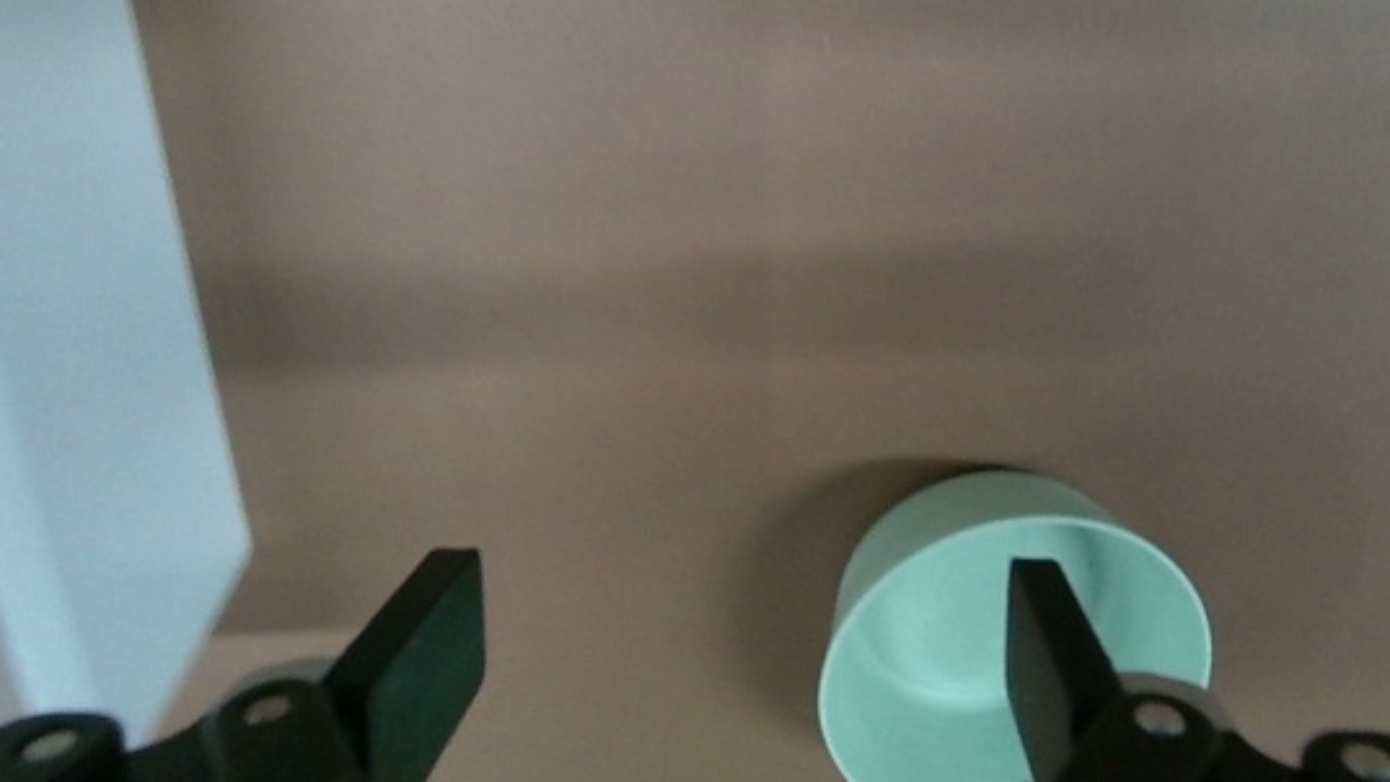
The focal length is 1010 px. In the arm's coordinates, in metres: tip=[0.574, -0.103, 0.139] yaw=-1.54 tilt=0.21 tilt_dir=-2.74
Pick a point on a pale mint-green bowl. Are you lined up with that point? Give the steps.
Pale mint-green bowl: pixel (912, 695)
Spot straight below the gripper: (735, 317)
Error right in the image: about 0.055 m
Error up in the image: about -0.143 m
Image right, in the arm's axes = (cos(yaw), sin(yaw)) = (cos(-1.54), sin(-1.54)) = (0.031, -1.000)
Image up, in the arm's axes = (-sin(yaw), cos(yaw)) = (1.000, 0.031)
Move = error right * image right + error up * image up = 0.055 * (0.031, -1.000) + (-0.143) * (1.000, 0.031) = (-0.141, -0.059) m
Target = tip + move = (0.574, -0.103) + (-0.141, -0.059) = (0.433, -0.162) m
Length of the move = sqrt((-0.141)^2 + (-0.059)^2) = 0.153 m
Lined up (within 0.02 m)? 0.153 >= 0.02, so no
